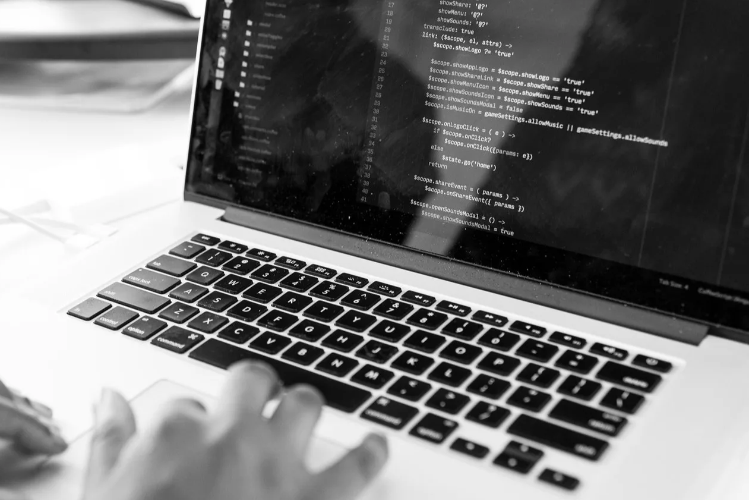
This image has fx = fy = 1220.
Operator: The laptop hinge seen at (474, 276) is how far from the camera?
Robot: approximately 63.0 centimetres
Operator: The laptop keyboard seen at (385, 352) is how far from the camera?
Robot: approximately 56.9 centimetres
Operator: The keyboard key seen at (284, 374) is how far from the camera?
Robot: approximately 56.1 centimetres
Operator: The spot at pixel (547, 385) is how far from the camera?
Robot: approximately 53.8 centimetres
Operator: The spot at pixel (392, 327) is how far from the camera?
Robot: approximately 58.9 centimetres
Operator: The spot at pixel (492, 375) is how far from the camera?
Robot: approximately 54.7 centimetres
